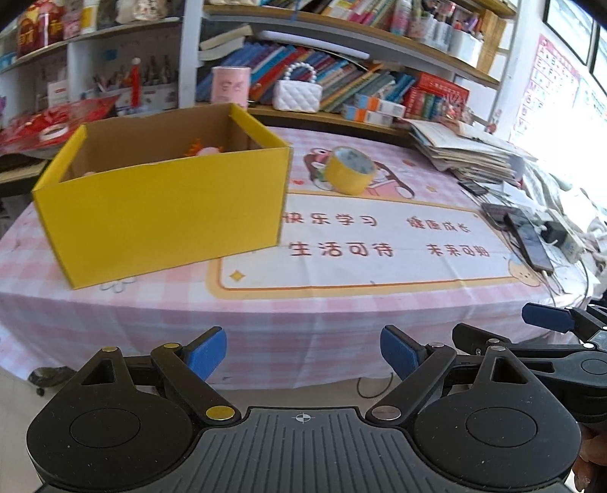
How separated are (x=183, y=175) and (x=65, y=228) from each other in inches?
4.72

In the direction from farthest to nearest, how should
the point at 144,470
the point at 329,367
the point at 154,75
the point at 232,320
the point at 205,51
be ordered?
the point at 154,75, the point at 205,51, the point at 329,367, the point at 232,320, the point at 144,470

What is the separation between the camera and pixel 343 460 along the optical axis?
0.045m

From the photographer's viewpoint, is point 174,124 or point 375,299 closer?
point 375,299

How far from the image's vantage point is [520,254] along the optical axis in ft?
1.410

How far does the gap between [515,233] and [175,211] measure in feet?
1.935

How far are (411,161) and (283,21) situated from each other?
0.530 meters

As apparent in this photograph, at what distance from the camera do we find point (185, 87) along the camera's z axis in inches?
22.55

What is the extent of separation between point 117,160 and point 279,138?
26.7 centimetres

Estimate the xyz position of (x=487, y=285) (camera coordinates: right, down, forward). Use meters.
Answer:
(0.258, 0.033, 0.339)

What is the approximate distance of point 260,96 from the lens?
2.215 ft

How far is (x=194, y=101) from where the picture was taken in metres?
0.655

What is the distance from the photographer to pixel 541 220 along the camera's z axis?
515mm

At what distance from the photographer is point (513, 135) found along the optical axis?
1.048 meters

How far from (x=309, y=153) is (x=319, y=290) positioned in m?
0.379

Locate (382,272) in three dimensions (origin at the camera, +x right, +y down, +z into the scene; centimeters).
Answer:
(9.0, 1.2, 31.9)

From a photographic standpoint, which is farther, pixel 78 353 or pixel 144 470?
pixel 78 353

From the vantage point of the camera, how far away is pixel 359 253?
0.339 metres

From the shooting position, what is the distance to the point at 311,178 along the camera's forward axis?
472 mm

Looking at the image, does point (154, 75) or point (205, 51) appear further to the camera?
point (154, 75)

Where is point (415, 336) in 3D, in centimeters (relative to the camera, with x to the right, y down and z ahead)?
(13.4, 9.0, 31.4)

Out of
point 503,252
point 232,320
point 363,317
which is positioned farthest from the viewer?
point 503,252

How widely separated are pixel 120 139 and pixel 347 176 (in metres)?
0.353
